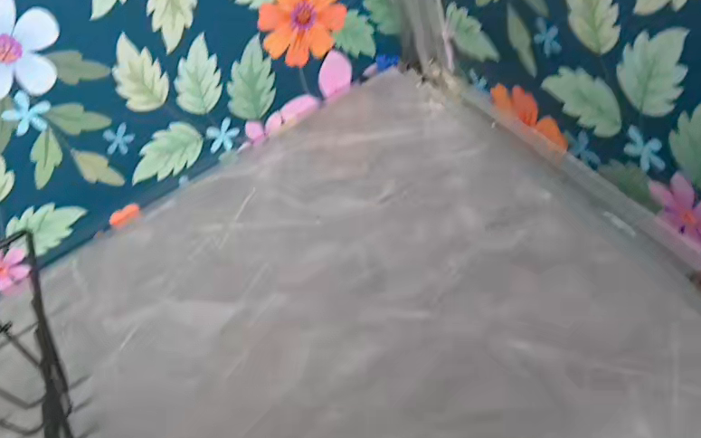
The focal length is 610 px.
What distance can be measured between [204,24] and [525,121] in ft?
0.970

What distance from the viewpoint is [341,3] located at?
58.1cm

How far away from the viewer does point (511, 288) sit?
405 millimetres

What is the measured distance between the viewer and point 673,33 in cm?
37.5

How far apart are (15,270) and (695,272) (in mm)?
568

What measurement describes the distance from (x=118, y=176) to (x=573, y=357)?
417 millimetres

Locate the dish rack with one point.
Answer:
[49, 390]

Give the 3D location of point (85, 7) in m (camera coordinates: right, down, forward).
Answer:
(-0.222, -0.167, 0.478)

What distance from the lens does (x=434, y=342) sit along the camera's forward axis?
394 millimetres

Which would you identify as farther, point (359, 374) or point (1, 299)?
point (1, 299)

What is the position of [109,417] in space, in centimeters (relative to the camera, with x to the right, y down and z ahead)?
(-17.3, 13.4, 41.5)

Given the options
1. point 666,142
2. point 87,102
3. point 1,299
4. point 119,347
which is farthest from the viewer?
point 1,299

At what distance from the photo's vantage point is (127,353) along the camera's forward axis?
1.481 feet

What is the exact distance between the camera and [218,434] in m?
0.386

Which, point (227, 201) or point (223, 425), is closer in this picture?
point (223, 425)

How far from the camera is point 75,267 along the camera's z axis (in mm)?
537

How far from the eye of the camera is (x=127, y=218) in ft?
1.950

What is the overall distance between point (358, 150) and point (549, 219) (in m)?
0.169
